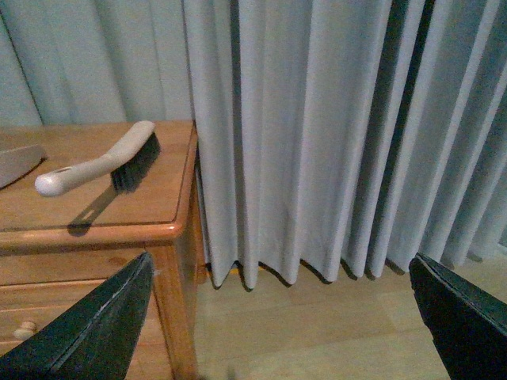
- Relative to my fingertips, how far to the side is the brush located at (102, 161)? A rough figure will do.
- Left 19 cm
- Would moving the gripper 20 cm in its pointing direction leave it still before the brush located at (102, 161)? (yes/no)
- Yes
